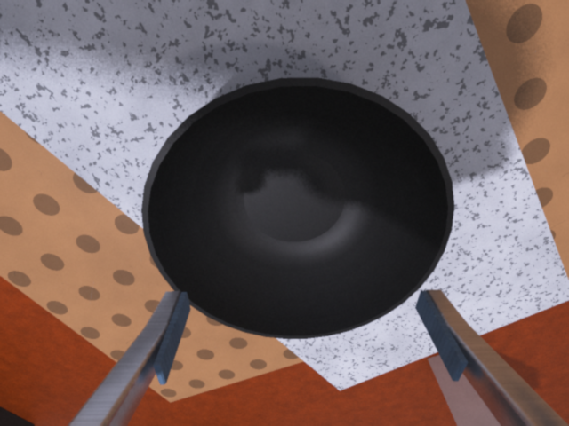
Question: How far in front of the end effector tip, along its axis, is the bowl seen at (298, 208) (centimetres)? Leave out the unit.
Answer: 8.0

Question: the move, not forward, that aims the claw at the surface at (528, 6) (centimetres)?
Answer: right by 11.0; up by 10.7

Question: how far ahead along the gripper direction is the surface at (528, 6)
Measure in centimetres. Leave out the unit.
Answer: 8.3

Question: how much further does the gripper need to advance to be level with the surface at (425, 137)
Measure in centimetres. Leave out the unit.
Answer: 3.5

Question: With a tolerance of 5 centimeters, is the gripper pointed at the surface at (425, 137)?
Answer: No.

